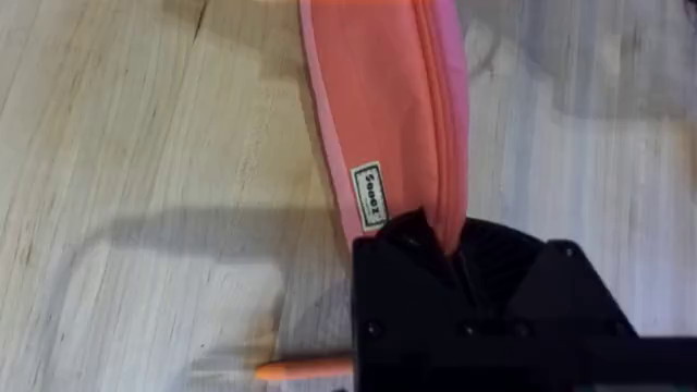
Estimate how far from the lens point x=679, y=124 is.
approximately 33.2 centimetres
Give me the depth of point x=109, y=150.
approximately 24.2 centimetres
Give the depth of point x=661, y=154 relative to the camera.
approximately 32.3 centimetres
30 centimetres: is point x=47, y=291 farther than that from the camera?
no
